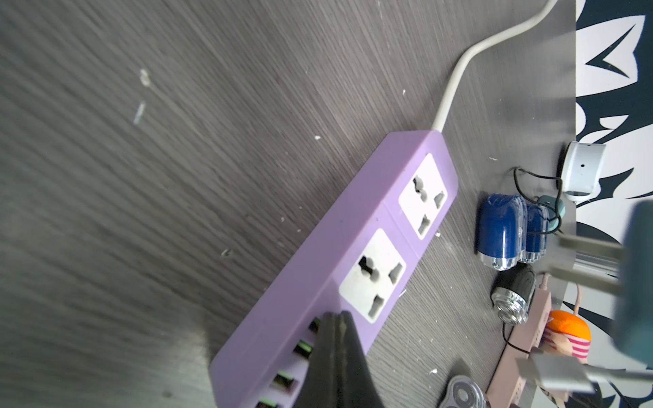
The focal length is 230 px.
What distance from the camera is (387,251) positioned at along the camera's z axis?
0.345ft

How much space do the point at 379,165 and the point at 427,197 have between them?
0.094 ft

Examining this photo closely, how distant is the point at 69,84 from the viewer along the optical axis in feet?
0.211

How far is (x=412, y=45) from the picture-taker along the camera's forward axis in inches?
5.70

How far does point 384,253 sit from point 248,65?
0.094 metres

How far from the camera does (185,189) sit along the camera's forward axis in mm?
84

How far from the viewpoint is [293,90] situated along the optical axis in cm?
10.3

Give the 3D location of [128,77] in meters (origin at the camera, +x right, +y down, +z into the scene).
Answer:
(-0.064, -0.035, 0.071)

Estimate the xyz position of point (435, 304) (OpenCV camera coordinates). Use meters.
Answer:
(0.093, 0.091, 0.207)

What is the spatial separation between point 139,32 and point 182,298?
87 millimetres

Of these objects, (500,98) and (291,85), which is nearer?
(291,85)

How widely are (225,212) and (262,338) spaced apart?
0.158 ft

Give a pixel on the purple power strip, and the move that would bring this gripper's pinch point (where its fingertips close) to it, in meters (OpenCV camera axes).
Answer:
[318, 254], offset (-0.006, -0.026, 0.007)

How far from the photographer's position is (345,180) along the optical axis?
128mm

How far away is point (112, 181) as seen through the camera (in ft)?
0.237

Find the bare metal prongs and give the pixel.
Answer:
[582, 247]

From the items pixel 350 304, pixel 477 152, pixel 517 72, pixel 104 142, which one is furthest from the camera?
pixel 517 72

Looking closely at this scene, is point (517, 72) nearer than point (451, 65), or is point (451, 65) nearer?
point (451, 65)

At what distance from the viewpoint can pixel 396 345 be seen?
0.582 feet
